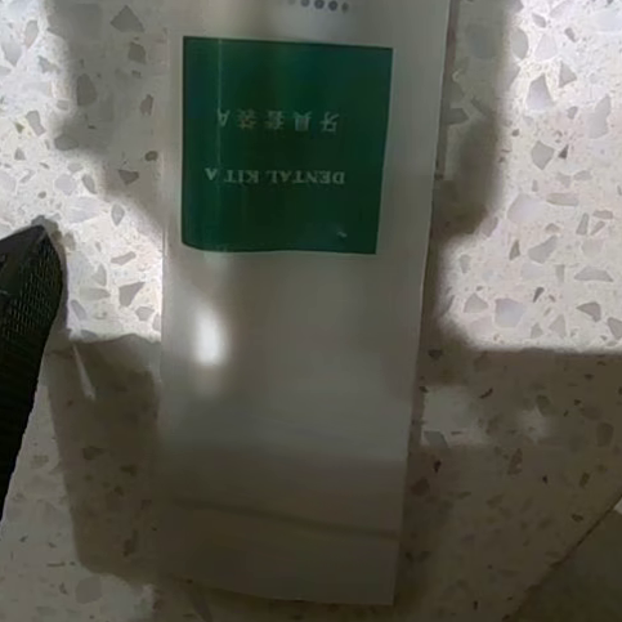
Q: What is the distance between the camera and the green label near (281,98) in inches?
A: about 4.3 in
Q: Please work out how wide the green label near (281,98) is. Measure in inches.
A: about 1.1 in
